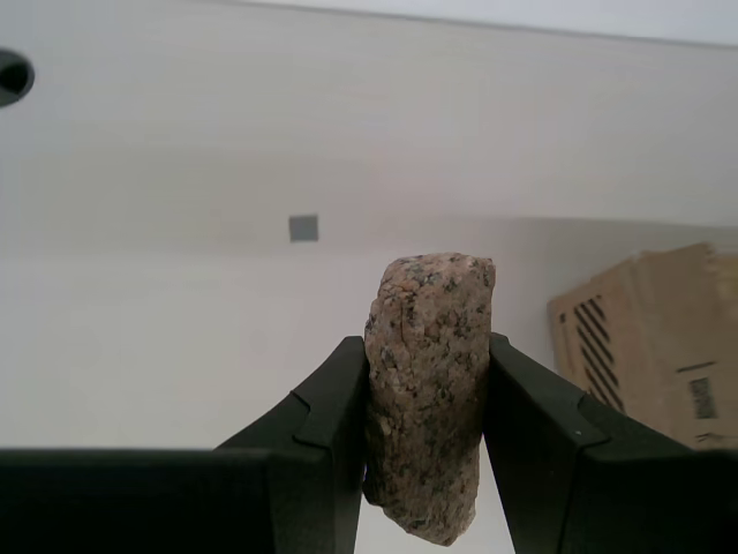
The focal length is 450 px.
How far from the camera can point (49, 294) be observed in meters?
0.32

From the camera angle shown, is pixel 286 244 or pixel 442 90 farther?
pixel 442 90

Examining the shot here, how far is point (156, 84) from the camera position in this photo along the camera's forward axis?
0.39 m

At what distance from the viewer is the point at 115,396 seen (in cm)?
30.8

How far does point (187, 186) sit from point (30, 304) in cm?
14.0

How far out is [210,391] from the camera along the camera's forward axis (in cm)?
31.8

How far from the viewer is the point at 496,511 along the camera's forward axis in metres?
0.33

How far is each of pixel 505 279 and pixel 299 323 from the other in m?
0.18

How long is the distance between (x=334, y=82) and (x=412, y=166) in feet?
0.36

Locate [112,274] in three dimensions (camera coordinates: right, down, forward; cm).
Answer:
(-20.0, -0.5, 33.5)

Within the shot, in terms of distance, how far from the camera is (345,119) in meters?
0.41

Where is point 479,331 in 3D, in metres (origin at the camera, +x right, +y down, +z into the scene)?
(0.019, 0.010, 0.087)

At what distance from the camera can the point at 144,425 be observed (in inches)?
12.01

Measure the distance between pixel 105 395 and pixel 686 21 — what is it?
2.109ft

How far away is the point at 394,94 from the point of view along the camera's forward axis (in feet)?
1.40

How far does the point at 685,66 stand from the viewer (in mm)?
503

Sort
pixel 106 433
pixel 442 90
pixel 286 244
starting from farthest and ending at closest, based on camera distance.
pixel 442 90 > pixel 286 244 > pixel 106 433

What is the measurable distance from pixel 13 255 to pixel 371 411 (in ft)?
1.20

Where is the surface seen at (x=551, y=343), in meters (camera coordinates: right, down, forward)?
(0.142, 0.052, 0.374)

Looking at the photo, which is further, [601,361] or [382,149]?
[382,149]

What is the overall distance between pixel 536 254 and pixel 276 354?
0.24 metres

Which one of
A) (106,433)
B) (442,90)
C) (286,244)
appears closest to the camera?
(106,433)

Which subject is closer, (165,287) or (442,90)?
(165,287)
